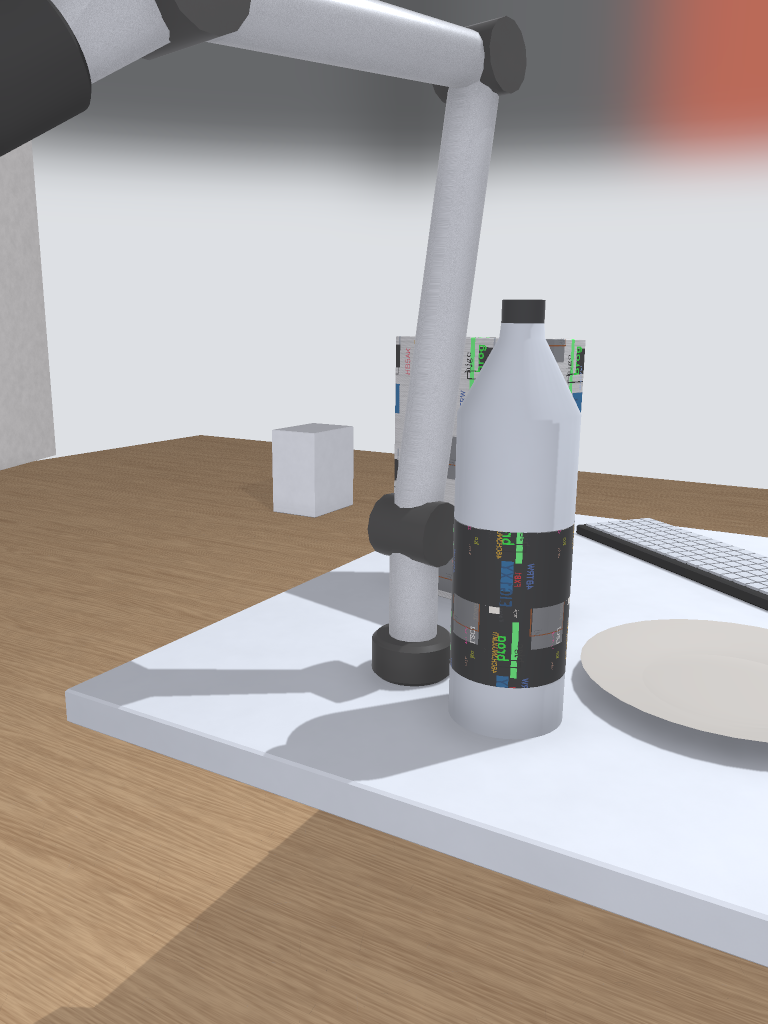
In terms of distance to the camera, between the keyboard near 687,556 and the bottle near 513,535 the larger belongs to the keyboard.
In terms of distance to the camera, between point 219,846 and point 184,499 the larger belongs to point 184,499.
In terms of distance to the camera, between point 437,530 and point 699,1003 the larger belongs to point 699,1003.
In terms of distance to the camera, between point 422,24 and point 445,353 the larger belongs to point 445,353.
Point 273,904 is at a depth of 1360 mm.
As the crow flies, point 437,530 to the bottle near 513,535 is 107 mm.
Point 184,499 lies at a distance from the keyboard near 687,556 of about 3765 mm.
